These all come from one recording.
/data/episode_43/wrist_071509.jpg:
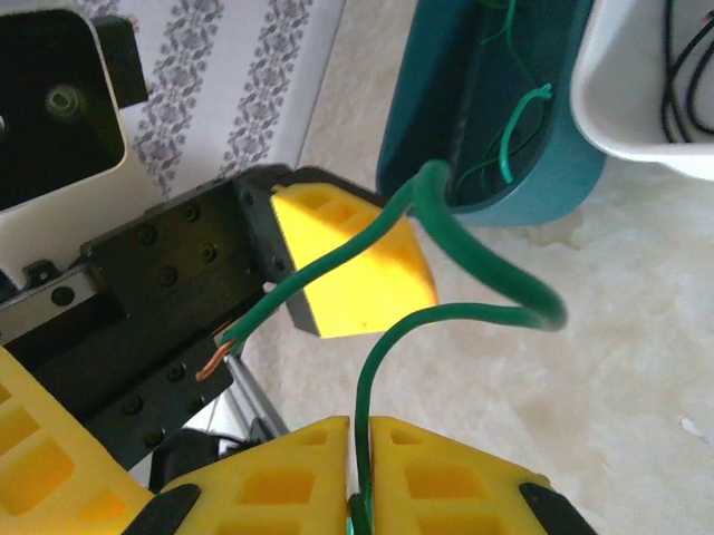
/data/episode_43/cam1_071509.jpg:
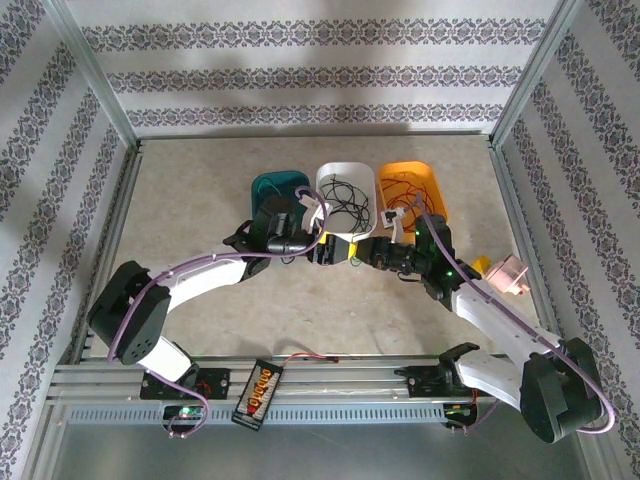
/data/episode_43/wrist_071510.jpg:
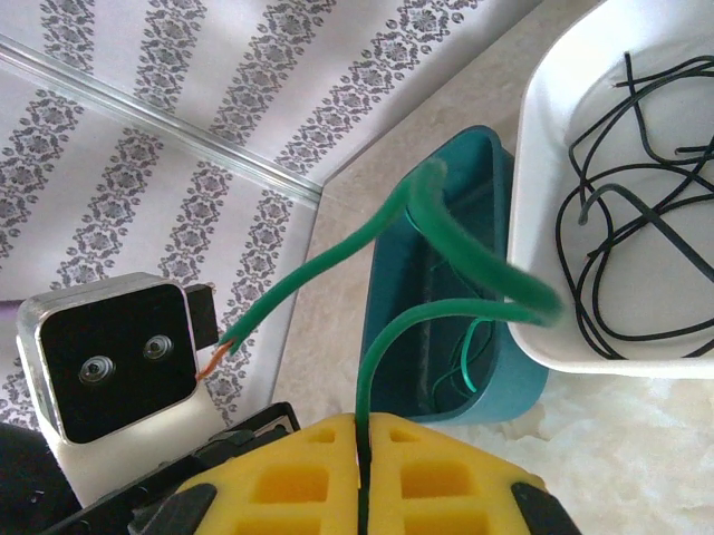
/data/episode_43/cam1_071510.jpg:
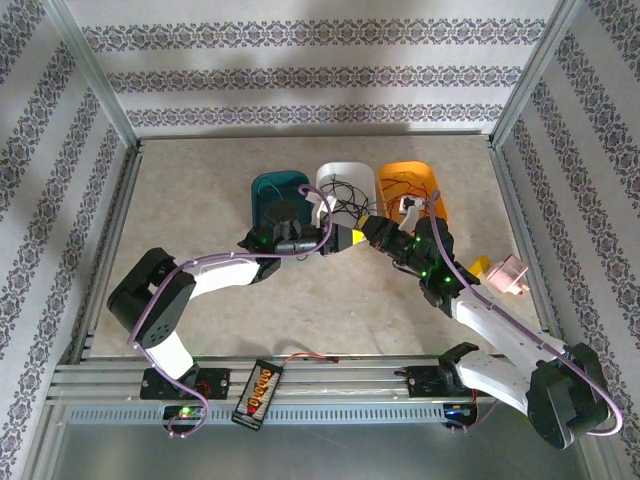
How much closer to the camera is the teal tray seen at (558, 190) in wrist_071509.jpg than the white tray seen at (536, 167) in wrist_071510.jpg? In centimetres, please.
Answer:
7.4 cm
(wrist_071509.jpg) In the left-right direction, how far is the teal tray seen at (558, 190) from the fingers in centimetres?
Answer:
right 10.7 cm
